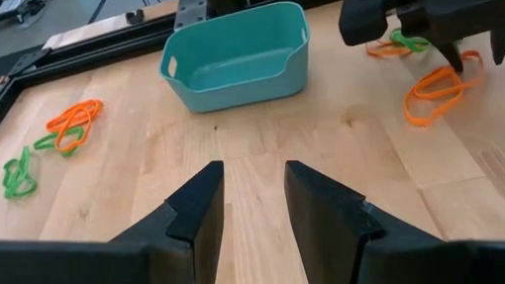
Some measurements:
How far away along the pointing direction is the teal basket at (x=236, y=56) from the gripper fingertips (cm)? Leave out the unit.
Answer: 30.1
